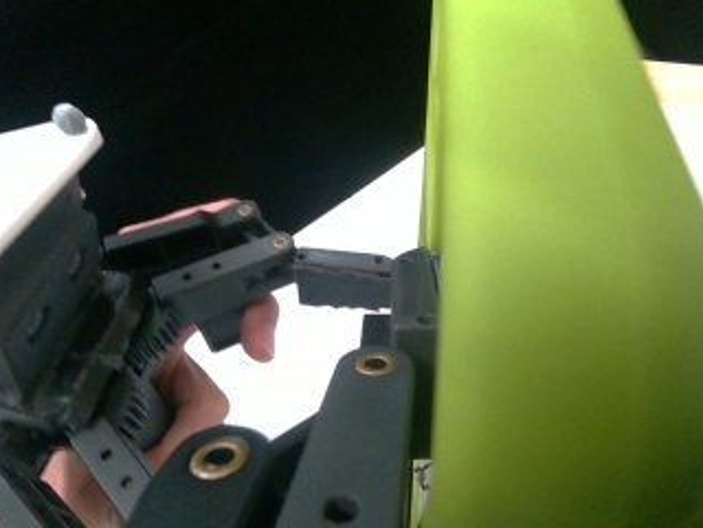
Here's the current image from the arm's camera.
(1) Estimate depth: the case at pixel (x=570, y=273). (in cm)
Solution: approx. 4.9 cm
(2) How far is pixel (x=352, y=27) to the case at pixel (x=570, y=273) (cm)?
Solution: approx. 112.0 cm
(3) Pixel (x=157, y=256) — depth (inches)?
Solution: approx. 6.7 in
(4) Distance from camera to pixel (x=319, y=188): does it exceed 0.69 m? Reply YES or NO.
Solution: YES
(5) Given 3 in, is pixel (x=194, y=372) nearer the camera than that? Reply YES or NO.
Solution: NO
